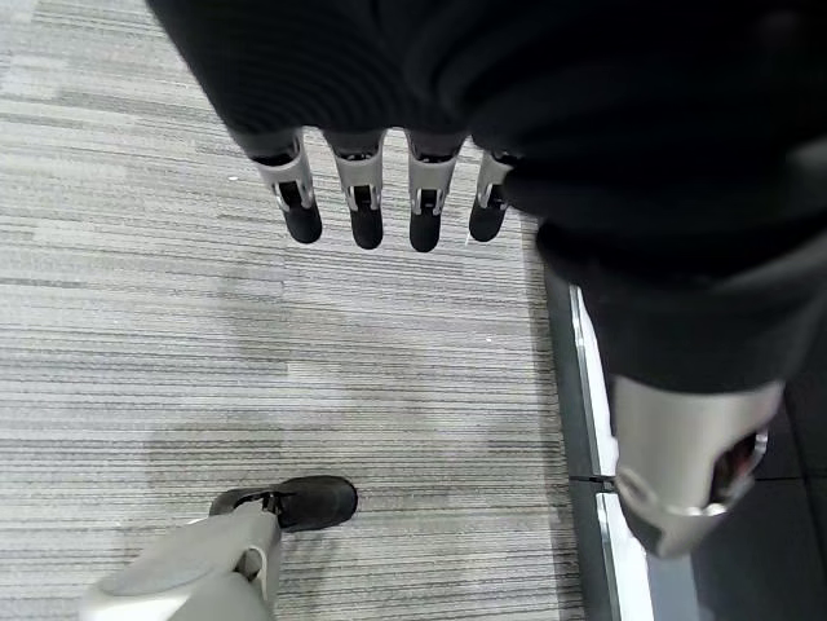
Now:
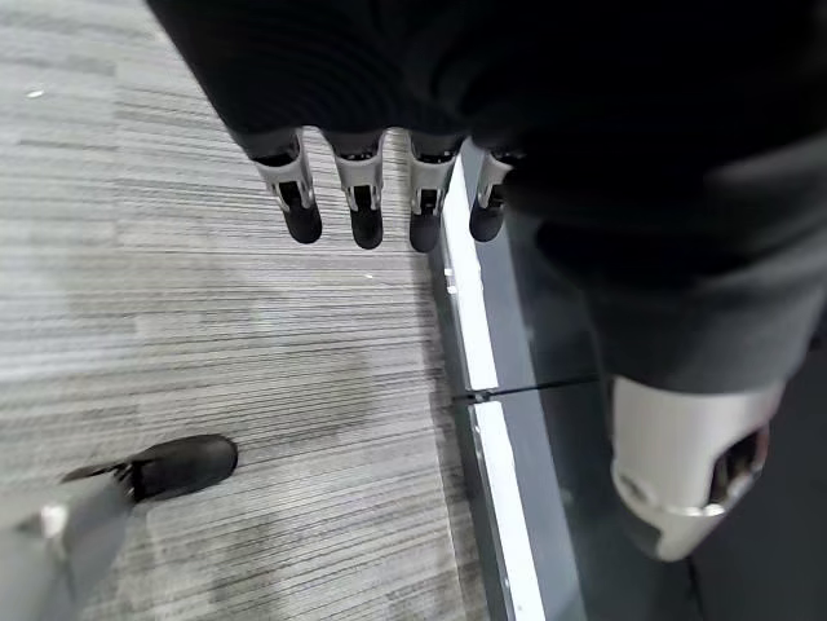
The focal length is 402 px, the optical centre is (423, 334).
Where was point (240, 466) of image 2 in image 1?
[358, 512]
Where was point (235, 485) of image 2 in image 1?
[352, 530]
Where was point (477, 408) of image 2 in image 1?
[607, 496]
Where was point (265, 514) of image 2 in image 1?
[375, 564]
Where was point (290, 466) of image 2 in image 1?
[401, 520]
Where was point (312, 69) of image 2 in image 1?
on the gripper
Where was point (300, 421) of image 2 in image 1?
[414, 476]
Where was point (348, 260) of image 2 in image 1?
[469, 323]
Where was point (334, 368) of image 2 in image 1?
[449, 427]
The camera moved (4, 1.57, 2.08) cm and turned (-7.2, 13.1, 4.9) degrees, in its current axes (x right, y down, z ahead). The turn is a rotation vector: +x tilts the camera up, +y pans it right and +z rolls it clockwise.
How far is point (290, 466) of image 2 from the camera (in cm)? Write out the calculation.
In image 1: (401, 520)
Lens distortion: small
Corrected for the turn = (401, 520) rotated by (7.2, -13.1, -4.9) degrees = (323, 472)
Shift in x = 323 - 290 = 33 px
Pixels from centre = 323 - 423 = -100 px
Depth = (focal length * move right - pixels from centre * move ahead) / shift = (402 * 4 - (-100) * 2.08) / 33 = (1608 - (-208)) / 33 = 1816 / 33 = 55.0 cm
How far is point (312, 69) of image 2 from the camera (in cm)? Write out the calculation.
In image 1: it moves with the camera, so can't triangulate
Estimated depth: about 6.7 cm
